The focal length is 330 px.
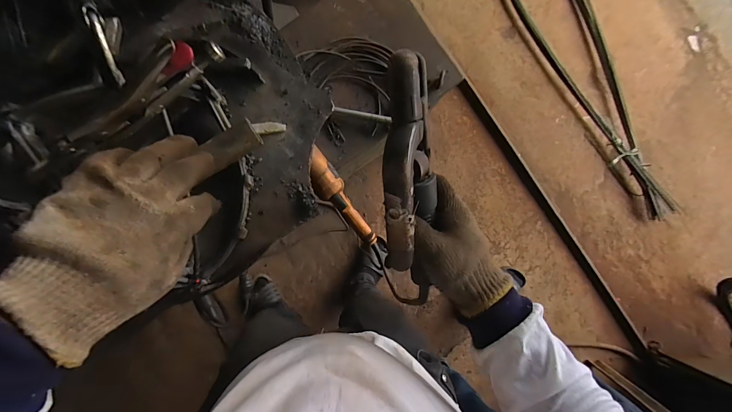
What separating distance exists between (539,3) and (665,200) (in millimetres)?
887

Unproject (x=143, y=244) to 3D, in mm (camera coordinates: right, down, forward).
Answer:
(-158, 27, 231)

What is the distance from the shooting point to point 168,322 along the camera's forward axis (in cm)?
115.7

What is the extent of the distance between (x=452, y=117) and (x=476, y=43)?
29.2cm

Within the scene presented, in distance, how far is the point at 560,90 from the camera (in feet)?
4.00

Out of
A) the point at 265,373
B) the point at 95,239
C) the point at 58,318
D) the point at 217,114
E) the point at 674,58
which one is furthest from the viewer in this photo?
the point at 674,58

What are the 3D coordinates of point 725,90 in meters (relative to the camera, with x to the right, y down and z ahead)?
(1.481, -0.477, 1.340)

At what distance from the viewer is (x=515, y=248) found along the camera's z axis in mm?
1219

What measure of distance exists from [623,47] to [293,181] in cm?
159.4

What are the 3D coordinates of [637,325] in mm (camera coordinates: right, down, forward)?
(1022, 448, 1223)

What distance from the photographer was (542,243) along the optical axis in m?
1.22

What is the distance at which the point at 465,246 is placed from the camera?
30.8 centimetres

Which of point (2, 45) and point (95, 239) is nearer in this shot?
point (95, 239)

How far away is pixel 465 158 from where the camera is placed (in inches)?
47.53

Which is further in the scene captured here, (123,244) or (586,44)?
(586,44)

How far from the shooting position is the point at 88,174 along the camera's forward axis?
0.768 ft

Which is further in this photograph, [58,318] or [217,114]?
[217,114]

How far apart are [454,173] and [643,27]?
3.169ft

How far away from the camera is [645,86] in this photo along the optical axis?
1.34 meters

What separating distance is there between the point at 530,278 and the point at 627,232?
0.41 meters

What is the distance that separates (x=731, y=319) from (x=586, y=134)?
2.991ft

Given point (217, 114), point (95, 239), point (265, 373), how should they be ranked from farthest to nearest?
point (217, 114) > point (265, 373) > point (95, 239)

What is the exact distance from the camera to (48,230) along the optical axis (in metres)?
0.21
